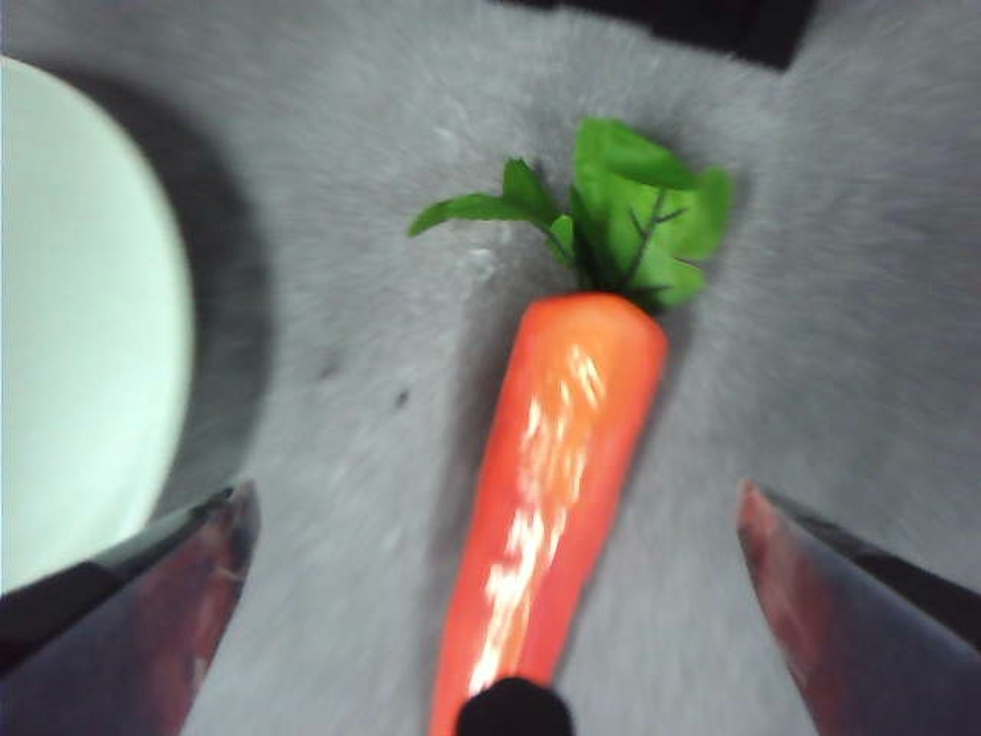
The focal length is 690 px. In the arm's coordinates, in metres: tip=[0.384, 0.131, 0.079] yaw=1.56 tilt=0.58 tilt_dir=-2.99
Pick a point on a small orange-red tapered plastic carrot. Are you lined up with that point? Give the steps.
Small orange-red tapered plastic carrot: pixel (552, 445)
Where the gripper would land: (514, 500)
Error right in the image ~ 0.009 m
Error up in the image ~ 0.012 m
Image right, in the arm's axes = (cos(yaw), sin(yaw)) = (cos(1.56), sin(1.56)) = (0.011, 1.000)
Image up, in the arm's axes = (-sin(yaw), cos(yaw)) = (-1.000, 0.011)
Move = error right * image right + error up * image up = 0.009 * (0.011, 1.000) + 0.012 * (-1.000, 0.011) = (-0.012, 0.009) m
New position = tip + move = (0.384, 0.131) + (-0.012, 0.009) = (0.372, 0.140) m
Length of the move = sqrt((-0.012)**2 + 0.009**2) = 0.015 m
Lined up (within 0.02 m)? 0.015 < 0.02, so yes
